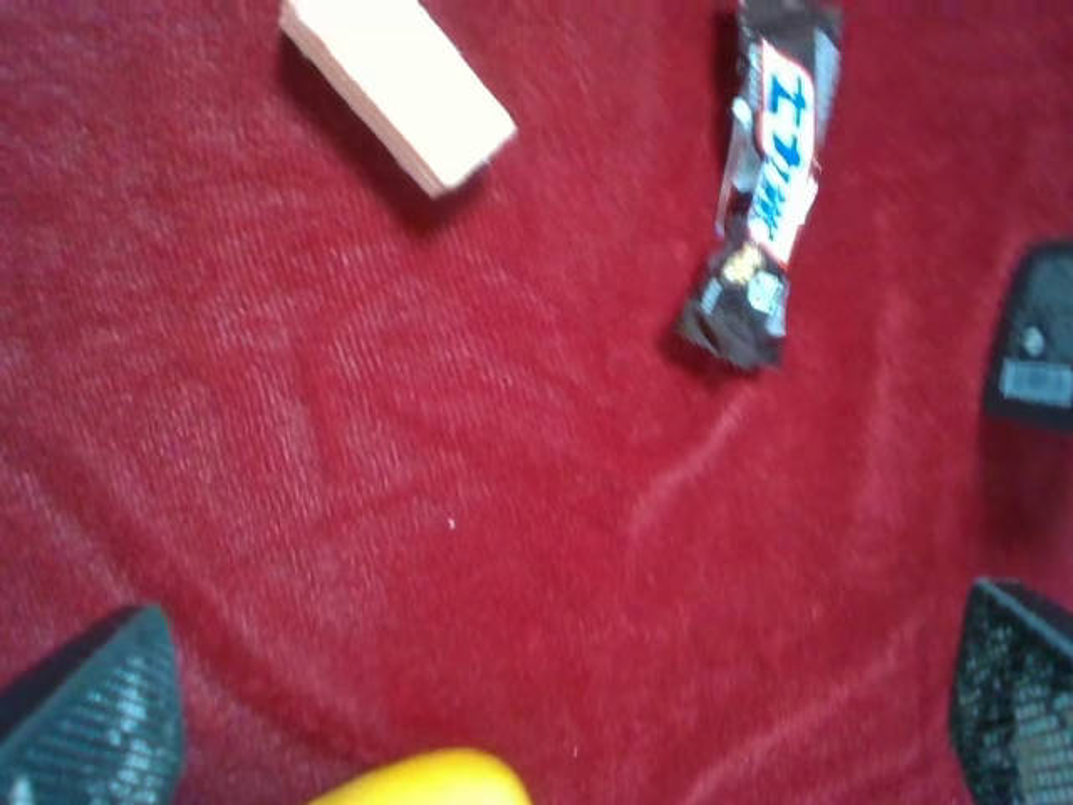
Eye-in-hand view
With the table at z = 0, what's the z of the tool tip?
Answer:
209 mm
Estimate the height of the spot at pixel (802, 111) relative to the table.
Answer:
27 mm
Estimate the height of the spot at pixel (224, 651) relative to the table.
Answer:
0 mm
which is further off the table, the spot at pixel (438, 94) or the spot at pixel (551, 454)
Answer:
The spot at pixel (438, 94)
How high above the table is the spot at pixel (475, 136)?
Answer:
35 mm
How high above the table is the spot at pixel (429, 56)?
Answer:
35 mm
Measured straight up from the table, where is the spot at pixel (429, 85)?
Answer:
35 mm
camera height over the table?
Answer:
320 mm
